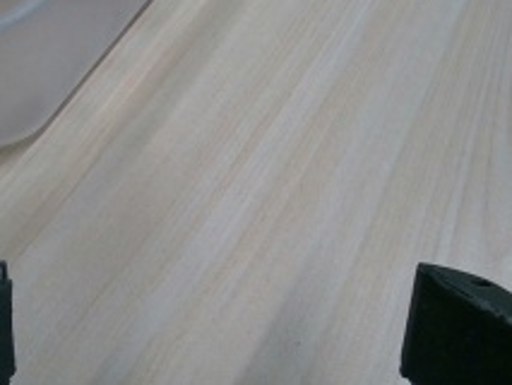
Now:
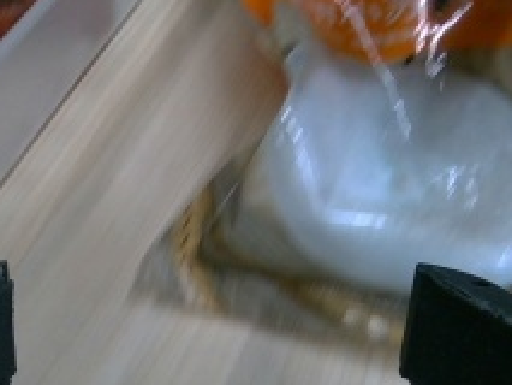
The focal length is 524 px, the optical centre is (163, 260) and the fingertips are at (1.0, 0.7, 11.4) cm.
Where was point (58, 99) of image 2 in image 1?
[117, 33]
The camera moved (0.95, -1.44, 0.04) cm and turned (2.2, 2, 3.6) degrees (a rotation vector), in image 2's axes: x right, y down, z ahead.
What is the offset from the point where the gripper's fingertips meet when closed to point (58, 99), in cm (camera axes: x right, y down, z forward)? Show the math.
In image 1: (117, 33)
Lens distortion: small
Without the rotation = (117, 33) rotated by (-2.2, -2, -3.6) degrees = (86, 59)
Disparity in y = 59 - 99 = -40 px
Pixels from centre = 59 - 260 = -201 px
Depth = (focal length * move down - pixels from centre * move ahead) / disparity = (524 * (-1.44) - (-201) * 0.04) / (-40) = (-754.56 - (-8.04)) / (-40) = -746.52 / (-40) = 18.7 cm
Right of the camera = (x - centre x) * depth / focal length = (58 - 163) * 18.7 / 524 = -3.7 cm
Down from the camera = (y - centre y) * depth / focal length = (99 - 260) * 18.7 / 524 = -5.7 cm
Offset = (right, down, depth) - fingertips = (-3.7, -5.7, 18.7) - (1.0, 0.7, 11.4) = (-4.7, -6.4, 7.3) cm
Would the fingertips close on that exact spot? no
